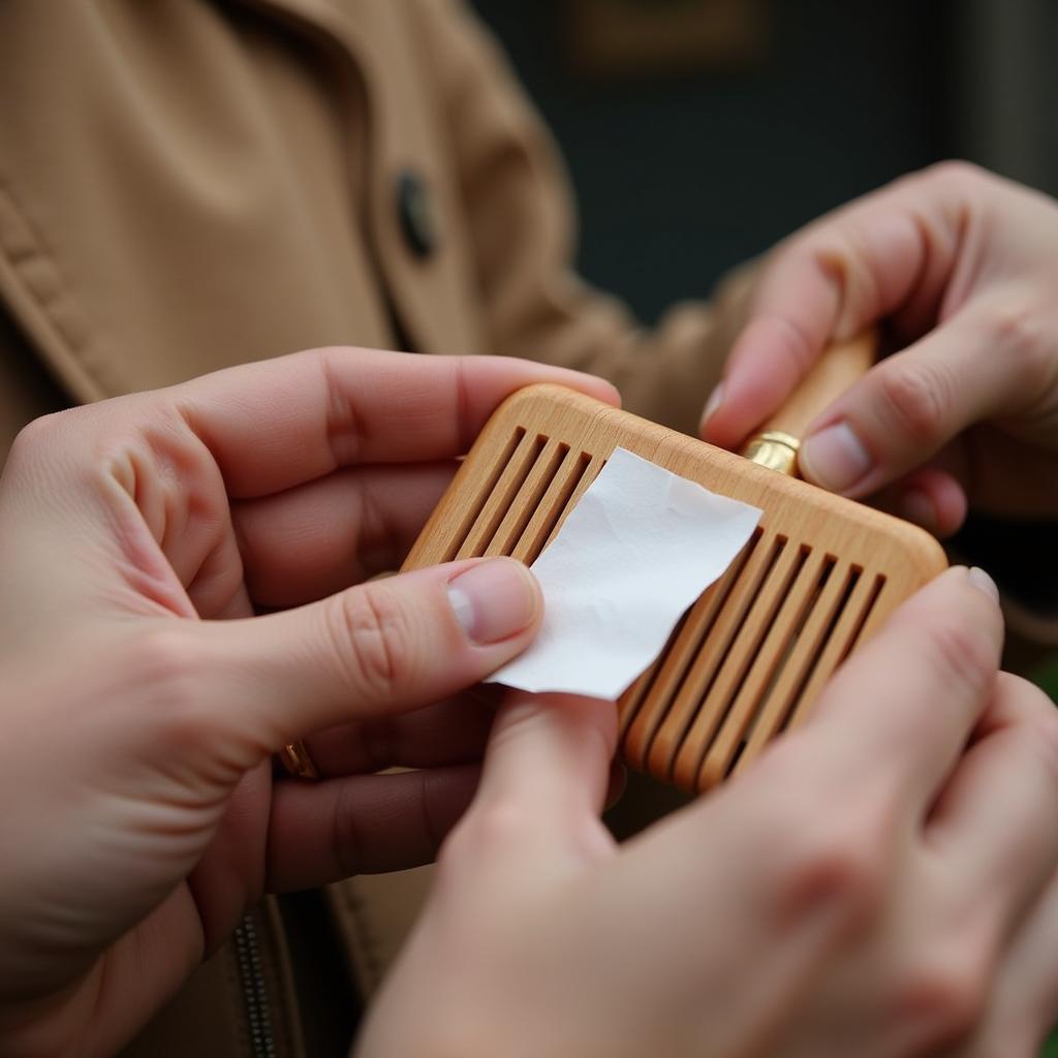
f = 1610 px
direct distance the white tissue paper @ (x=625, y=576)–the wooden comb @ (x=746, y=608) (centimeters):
2.3
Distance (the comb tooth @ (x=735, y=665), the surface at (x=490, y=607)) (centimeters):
4.5
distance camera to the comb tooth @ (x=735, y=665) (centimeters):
28.6
